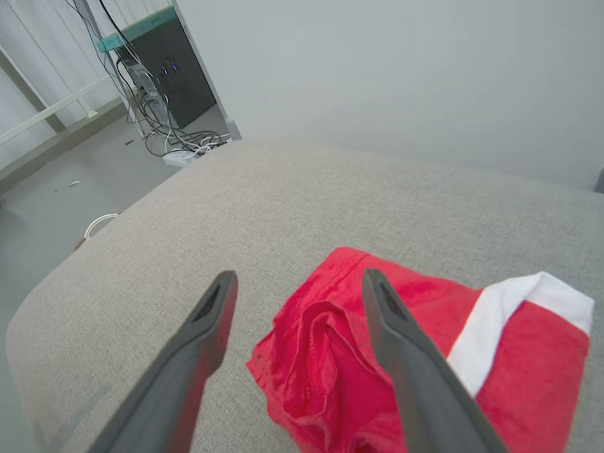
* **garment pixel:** <510, 358>
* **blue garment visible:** no
